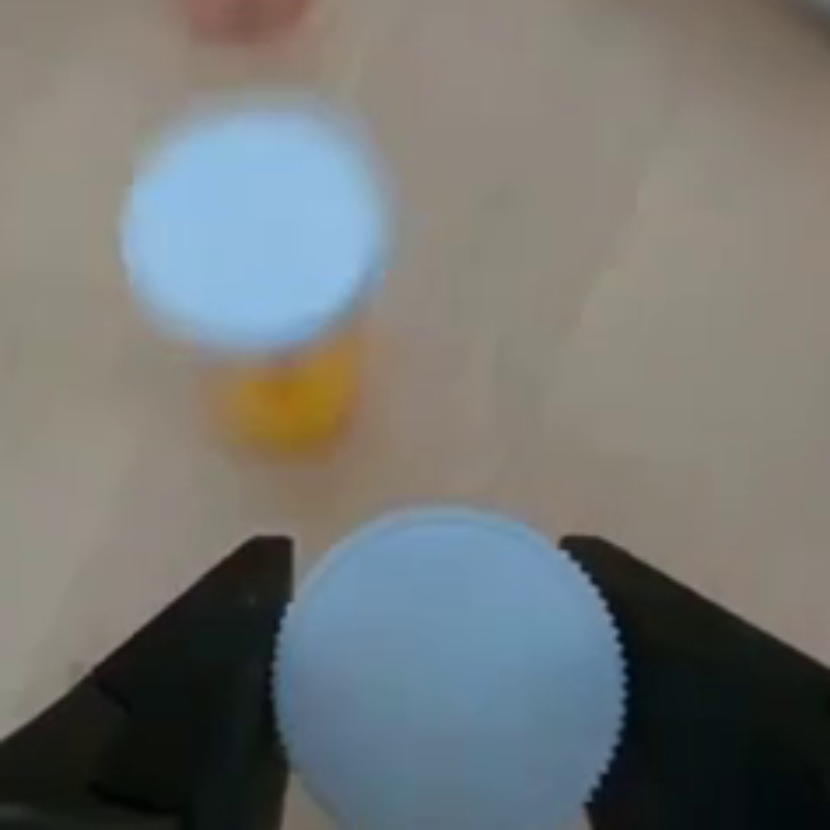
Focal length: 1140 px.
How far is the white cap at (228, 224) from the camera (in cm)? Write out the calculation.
Real size: about 2.6 cm
Opposite edges: (124, 224), (386, 224)
Size in the image = 386 - 124 = 262 px
Distance from the camera = focal length * real size / size in the image = 1140 * 2.6 / 262 = 11.3 cm
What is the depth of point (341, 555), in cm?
8.7
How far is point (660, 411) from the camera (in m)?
0.17
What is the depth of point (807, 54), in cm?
18.5
